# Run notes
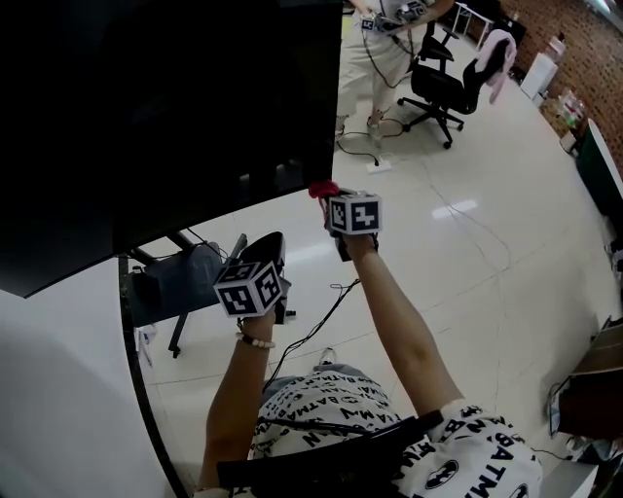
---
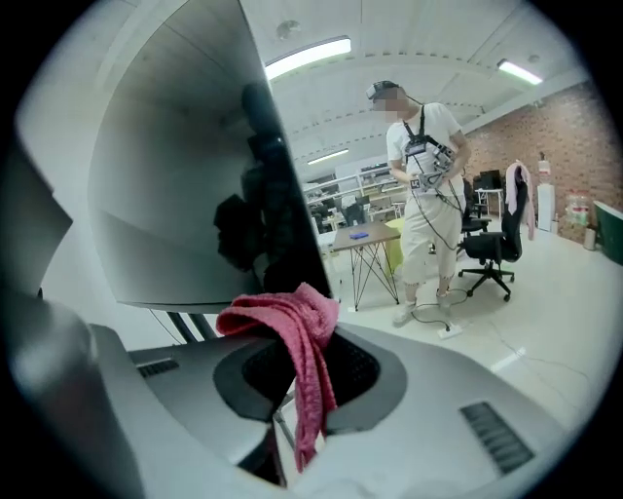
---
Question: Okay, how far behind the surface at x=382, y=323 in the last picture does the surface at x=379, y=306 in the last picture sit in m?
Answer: Approximately 0.21 m

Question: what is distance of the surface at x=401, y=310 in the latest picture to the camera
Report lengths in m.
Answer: Approximately 1.13 m

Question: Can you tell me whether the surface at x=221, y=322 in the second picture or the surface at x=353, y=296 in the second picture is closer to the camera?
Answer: The surface at x=221, y=322 in the second picture

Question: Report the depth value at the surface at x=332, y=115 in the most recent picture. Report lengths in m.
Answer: Approximately 2.27 m

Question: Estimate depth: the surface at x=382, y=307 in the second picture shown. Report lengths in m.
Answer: Approximately 1.33 m

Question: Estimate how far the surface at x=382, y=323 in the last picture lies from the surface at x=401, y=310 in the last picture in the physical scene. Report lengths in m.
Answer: Approximately 0.20 m

